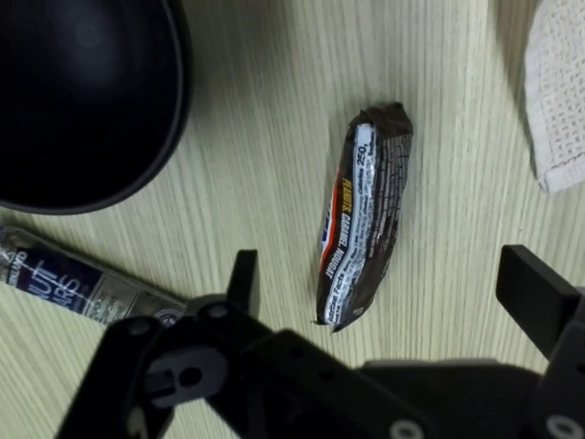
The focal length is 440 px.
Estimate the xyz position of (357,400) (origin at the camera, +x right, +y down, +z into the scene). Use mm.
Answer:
(11, 31, 76)

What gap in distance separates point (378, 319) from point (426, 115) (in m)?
0.129

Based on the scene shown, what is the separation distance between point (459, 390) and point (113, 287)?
217 mm

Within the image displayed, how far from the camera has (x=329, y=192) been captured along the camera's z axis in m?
0.235

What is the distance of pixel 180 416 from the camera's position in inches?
13.16

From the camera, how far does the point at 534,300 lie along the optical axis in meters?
0.134

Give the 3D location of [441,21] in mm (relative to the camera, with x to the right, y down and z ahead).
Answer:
(65, -87, 193)

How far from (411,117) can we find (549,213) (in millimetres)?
93

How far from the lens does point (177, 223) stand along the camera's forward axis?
9.85 inches

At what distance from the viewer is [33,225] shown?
256mm

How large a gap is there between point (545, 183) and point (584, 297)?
0.408 ft

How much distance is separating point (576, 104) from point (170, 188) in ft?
0.661

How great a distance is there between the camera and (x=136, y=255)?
0.862 ft

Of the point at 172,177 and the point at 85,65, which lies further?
the point at 172,177

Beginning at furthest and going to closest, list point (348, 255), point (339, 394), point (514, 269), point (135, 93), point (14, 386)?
point (14, 386)
point (348, 255)
point (135, 93)
point (514, 269)
point (339, 394)

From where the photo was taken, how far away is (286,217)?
24.4cm

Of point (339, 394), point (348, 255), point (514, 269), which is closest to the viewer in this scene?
point (339, 394)

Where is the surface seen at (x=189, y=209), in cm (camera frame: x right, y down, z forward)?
(-5.7, -0.6, 24.5)

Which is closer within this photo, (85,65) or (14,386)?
(85,65)

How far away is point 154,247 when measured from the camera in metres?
0.259

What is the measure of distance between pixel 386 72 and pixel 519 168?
0.278 ft

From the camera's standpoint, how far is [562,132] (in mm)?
206

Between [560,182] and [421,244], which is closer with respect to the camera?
[560,182]
